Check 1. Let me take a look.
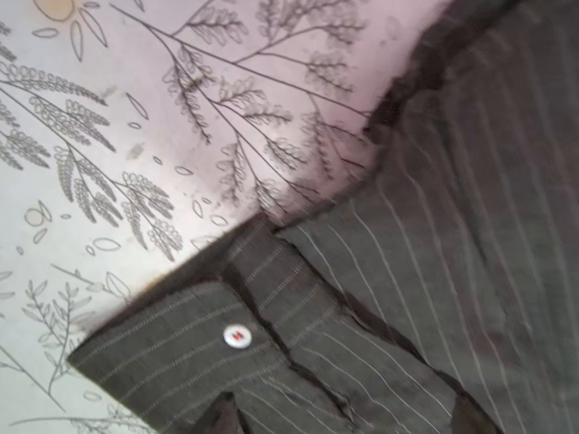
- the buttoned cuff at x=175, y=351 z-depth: 14.5 centimetres
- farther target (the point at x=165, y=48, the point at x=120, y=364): the point at x=120, y=364
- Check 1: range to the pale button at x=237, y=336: 14.1 centimetres
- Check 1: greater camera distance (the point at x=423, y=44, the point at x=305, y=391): the point at x=305, y=391
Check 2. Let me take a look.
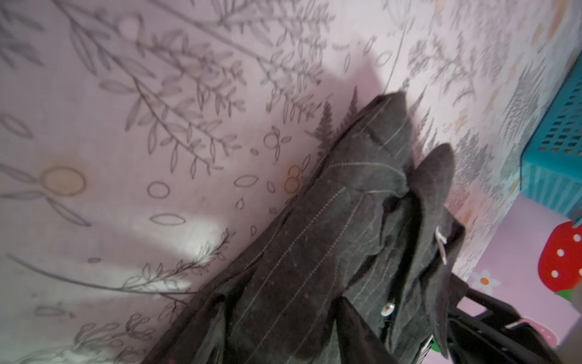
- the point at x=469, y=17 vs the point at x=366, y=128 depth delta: 3.3 centimetres
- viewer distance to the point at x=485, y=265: 56.8 centimetres
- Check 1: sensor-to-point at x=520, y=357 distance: 16.0 centimetres
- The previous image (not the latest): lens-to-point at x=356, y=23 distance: 11.1 centimetres
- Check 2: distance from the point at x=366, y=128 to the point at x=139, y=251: 9.9 centimetres
